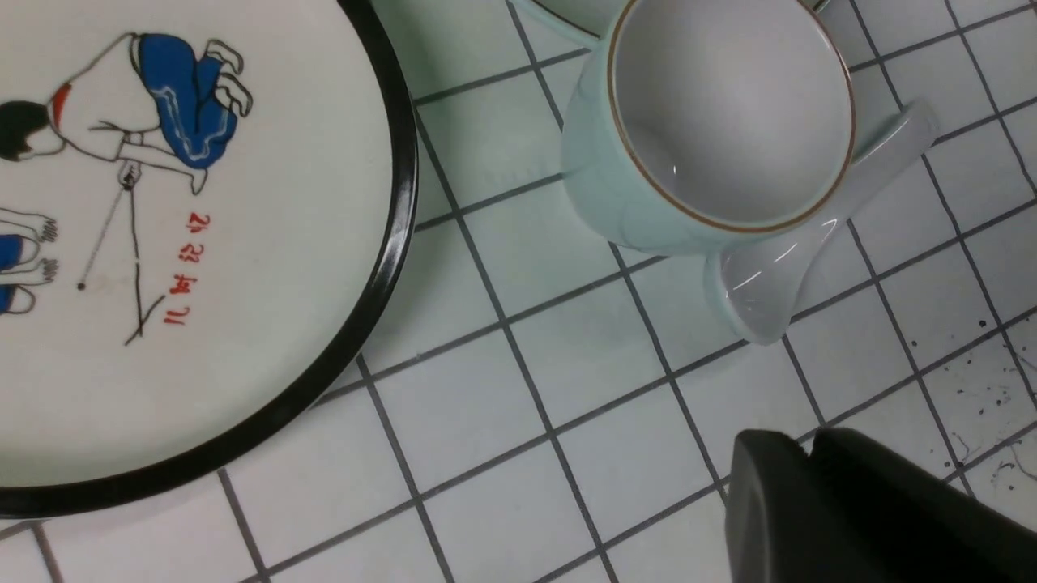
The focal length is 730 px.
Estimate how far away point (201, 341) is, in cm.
20.9
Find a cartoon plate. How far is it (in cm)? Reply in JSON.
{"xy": [211, 140], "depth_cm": 21.7}
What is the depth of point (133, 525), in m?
0.202
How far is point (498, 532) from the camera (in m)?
0.228
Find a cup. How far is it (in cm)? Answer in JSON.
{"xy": [707, 136], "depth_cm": 22.4}
